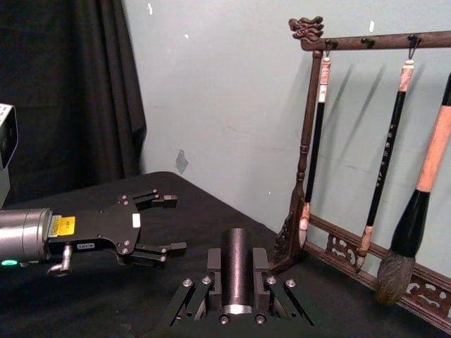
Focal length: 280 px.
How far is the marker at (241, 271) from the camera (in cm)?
14.0
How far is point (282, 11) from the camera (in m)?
0.435
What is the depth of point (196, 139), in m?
0.711
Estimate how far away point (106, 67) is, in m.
0.875
